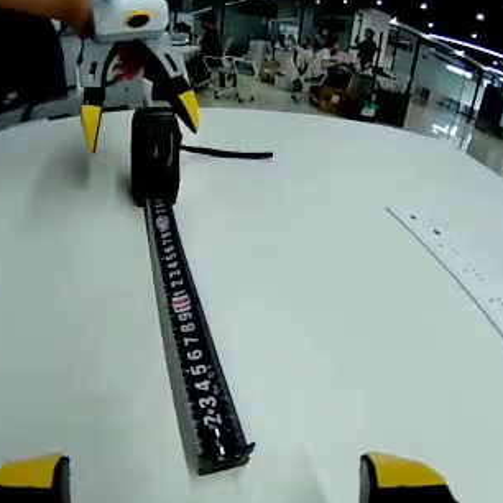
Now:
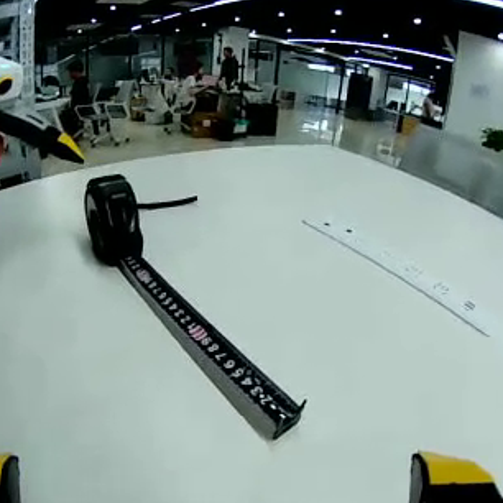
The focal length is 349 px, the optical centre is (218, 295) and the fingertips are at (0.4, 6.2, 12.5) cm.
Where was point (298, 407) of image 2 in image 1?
[246, 447]
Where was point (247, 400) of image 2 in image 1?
[188, 412]
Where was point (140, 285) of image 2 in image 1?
[154, 232]
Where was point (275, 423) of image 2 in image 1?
[204, 458]
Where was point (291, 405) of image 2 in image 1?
[239, 440]
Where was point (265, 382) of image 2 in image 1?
[223, 395]
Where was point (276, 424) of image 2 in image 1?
[206, 460]
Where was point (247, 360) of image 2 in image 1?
[216, 358]
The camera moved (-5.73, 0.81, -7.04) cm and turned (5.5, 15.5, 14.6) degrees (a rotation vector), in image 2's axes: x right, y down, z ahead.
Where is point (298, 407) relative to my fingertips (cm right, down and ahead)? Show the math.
Match in image 1: (246, 447)
Lens distortion: large, but it mostly cancels out here
Without the rotation = (246, 447) rotated by (-5.5, -15.5, -14.6) degrees = (195, 488)
Disparity in x = 195 - 298 = -103 px
Pixels from centre = 195 - 218 = -23 px
Depth = (focal length * move right - pixels from centre * move ahead) / disparity = (349 * (-5.73) - (-23) * (-7.04)) / (-103) = (-1999.77 - 161.92) / (-103) = -2161.69 / (-103) = 21.0 cm
Right of the camera ≈ 5.1 cm
Down from the camera ≈ 7.2 cm
Offset = (right, down, depth) - fingertips = (5.1, 7.2, 21.0) - (0.4, 6.2, 12.5) = (4.7, 1.0, 8.5) cm
Would the fingertips close on that exact spot? no
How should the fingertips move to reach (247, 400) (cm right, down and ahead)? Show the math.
Match in image 1: (188, 412)
Lens distortion: small
Without the rotation = (188, 412) rotated by (-5.5, -15.5, -14.6) degrees = (125, 475)
Disparity in x = 125 - 247 = -122 px
Pixels from centre = 125 - 218 = -93 px
Depth = (focal length * move right - pixels from centre * move ahead) / disparity = (349 * (-5.73) - (-93) * (-7.04)) / (-122) = (-1999.77 - 654.72) / (-122) = -2654.49 / (-122) = 21.8 cm
Right of the camera ≈ 1.9 cm
Down from the camera ≈ 6.8 cm
Offset = (right, down, depth) - fingertips = (1.9, 6.8, 21.8) - (0.4, 6.2, 12.5) = (1.5, 0.6, 9.3) cm
Would the fingertips close on that exact spot? no
